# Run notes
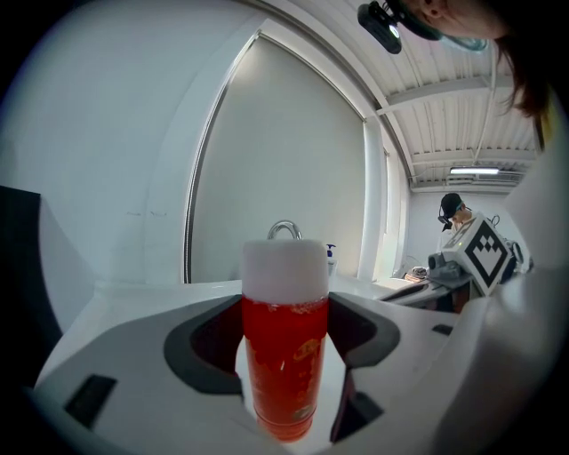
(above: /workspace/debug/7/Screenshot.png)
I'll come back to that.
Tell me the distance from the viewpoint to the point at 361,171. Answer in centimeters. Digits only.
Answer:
128.6
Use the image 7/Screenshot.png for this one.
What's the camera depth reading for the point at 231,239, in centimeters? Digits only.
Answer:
53.8
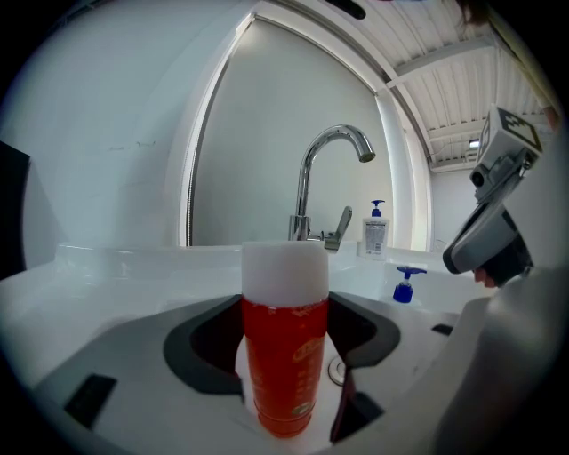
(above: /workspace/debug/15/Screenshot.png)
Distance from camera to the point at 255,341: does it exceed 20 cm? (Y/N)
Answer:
N.
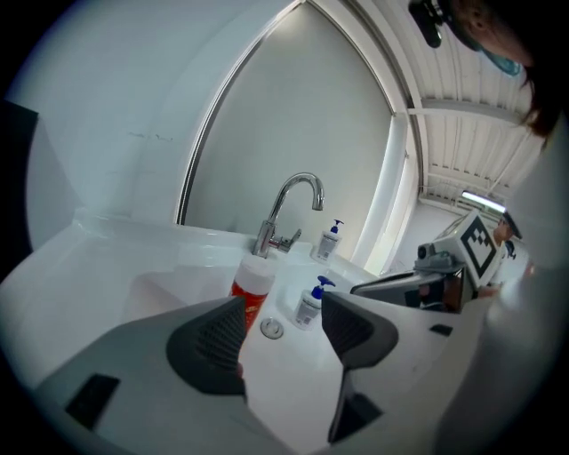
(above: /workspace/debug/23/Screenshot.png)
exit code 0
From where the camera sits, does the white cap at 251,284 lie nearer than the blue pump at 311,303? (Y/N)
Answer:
Y.
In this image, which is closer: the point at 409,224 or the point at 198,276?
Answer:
point at 198,276
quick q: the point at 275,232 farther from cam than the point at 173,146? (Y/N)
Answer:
Y.
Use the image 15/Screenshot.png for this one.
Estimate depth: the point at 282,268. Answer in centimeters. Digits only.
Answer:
6.4
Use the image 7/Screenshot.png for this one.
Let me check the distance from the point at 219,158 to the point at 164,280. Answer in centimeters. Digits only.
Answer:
47.7
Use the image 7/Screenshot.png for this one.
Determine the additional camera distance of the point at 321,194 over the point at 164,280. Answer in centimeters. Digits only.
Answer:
59.3
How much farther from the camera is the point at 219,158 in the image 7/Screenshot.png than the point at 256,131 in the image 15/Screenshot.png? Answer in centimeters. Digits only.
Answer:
6.9
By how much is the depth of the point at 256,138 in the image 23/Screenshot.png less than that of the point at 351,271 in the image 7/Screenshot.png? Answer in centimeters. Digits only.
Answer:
80.9
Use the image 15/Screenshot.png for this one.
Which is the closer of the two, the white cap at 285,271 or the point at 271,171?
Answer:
white cap at 285,271
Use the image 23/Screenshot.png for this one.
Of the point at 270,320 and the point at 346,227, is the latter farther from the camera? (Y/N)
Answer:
Y.
